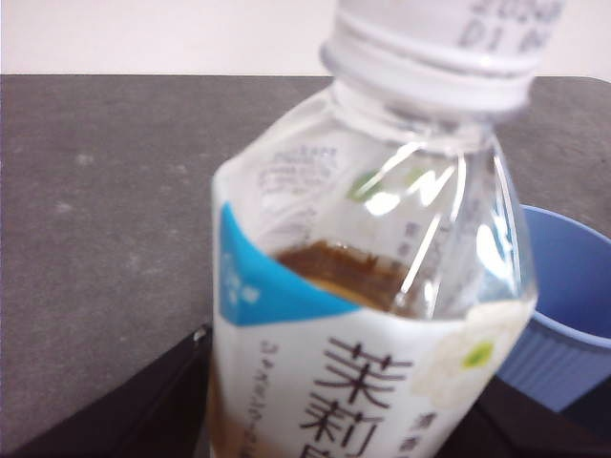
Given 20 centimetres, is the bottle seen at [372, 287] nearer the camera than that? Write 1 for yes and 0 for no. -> 1
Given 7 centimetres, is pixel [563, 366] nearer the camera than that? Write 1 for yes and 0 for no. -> 0
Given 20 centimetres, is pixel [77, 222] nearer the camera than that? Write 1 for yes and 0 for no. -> 0
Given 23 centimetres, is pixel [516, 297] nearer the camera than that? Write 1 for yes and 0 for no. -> 1
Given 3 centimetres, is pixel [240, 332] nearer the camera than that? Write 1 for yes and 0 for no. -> 0
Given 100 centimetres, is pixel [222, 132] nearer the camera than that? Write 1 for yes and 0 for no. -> 1
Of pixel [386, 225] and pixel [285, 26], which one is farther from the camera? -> Pixel [285, 26].
